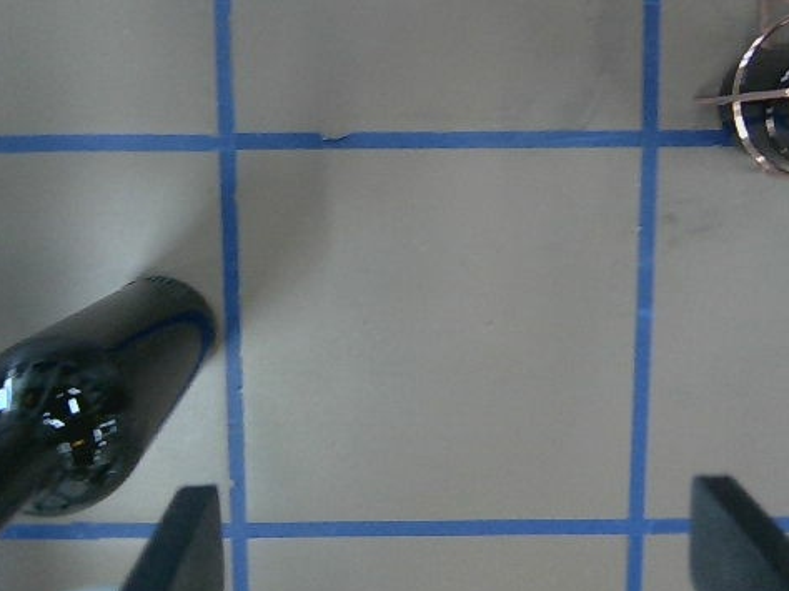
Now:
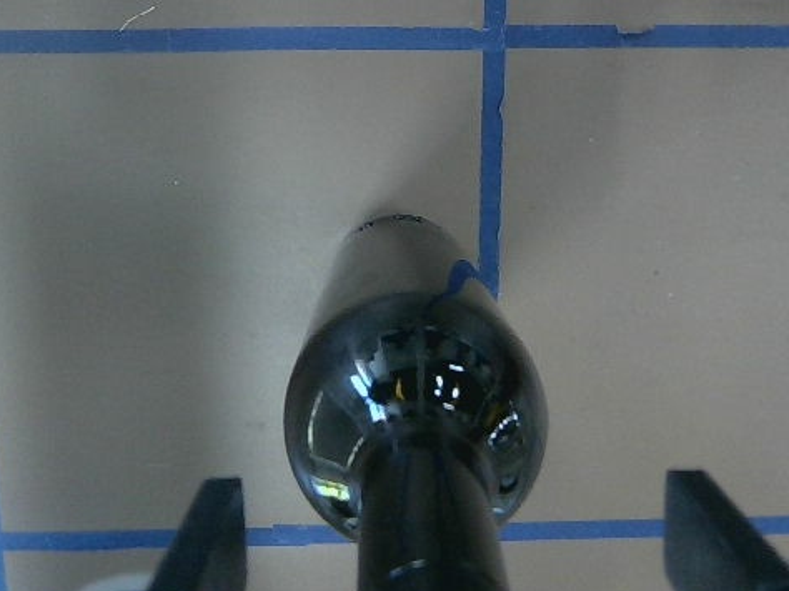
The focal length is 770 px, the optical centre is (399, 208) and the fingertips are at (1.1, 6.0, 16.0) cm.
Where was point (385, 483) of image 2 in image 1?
out of view
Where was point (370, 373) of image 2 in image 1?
[13, 385]
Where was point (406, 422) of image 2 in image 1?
[18, 418]
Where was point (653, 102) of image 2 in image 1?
[353, 190]
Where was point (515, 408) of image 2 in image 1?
[116, 418]
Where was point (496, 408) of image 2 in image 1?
[98, 417]
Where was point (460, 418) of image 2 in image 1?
[54, 421]
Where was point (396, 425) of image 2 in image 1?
[10, 417]
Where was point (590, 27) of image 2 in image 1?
[299, 134]
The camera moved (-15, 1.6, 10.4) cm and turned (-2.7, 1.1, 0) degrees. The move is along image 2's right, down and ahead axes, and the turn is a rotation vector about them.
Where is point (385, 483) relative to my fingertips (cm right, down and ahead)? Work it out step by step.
Match in image 1: out of view, so can't triangulate
Estimated depth ~ 16.0 cm
Right of the camera = (x - centre x) * depth / focal length = (385 - 399) * 16.0 / 770 = -0.3 cm
Down from the camera = (y - centre y) * depth / focal length = (483 - 208) * 16.0 / 770 = 5.7 cm
Offset = (right, down, depth) - fingertips = (-0.3, 5.7, 16.0) - (1.1, 6.0, 16.0) = (-1.4, -0.3, 0.0) cm
Between the fingers? yes
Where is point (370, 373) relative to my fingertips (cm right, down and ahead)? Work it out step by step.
Match in image 1: (13, 385)
Lens distortion: small
Corrected for the turn = (13, 385) rotated by (2.7, -1.1, 0) degrees = (-2, 349)
Shift in x = -2 - 370 = -372 px
Pixels from centre = -2 - 399 = -401 px
Depth = (focal length * move right - pixels from centre * move ahead) / shift = (770 * (-15) - (-401) * 10.4) / (-372) = (-11550 - (-4170.4)) / (-372) = -7379.6 / (-372) = 19.8 cm
Right of the camera = (x - centre x) * depth / focal length = (370 - 399) * 19.8 / 770 = -0.7 cm
Down from the camera = (y - centre y) * depth / focal length = (373 - 208) * 19.8 / 770 = 4.2 cm
Offset = (right, down, depth) - fingertips = (-0.7, 4.2, 19.8) - (1.1, 6.0, 16.0) = (-1.8, -1.8, 3.8) cm
Between the fingers? no
